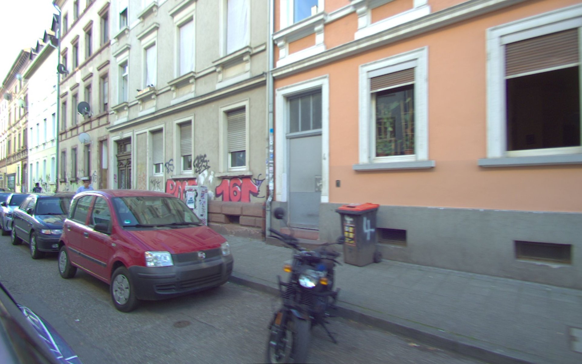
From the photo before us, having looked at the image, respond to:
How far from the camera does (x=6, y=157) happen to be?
121ft

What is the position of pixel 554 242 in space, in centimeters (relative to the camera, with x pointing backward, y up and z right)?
(-432, -85, 383)

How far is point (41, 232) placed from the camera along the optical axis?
649 cm

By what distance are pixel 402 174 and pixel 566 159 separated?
2.24 metres

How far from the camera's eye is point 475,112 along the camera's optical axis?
4872mm

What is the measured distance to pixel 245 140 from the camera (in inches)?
344

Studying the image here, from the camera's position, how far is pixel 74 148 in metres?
19.0

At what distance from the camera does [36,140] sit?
2665cm

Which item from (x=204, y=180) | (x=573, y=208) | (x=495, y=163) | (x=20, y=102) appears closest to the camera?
(x=573, y=208)

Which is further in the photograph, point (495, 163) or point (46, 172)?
point (46, 172)

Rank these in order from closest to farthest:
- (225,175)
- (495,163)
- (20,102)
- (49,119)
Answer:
1. (495,163)
2. (225,175)
3. (49,119)
4. (20,102)

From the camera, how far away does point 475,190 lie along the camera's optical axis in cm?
484

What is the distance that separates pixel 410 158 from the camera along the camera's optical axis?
569 centimetres

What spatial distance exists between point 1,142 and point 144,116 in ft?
144

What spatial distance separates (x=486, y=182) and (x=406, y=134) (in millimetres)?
1639

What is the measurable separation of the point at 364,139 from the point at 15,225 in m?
9.22

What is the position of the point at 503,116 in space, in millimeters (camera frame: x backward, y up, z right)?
(-4629, 962, 3327)

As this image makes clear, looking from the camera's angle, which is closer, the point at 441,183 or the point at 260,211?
the point at 441,183

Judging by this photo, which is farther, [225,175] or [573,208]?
[225,175]

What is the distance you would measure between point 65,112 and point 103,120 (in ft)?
27.2

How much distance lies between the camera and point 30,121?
92.1ft

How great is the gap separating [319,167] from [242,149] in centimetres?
273

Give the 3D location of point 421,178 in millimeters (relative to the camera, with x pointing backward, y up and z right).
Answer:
(-5407, 47, 2416)
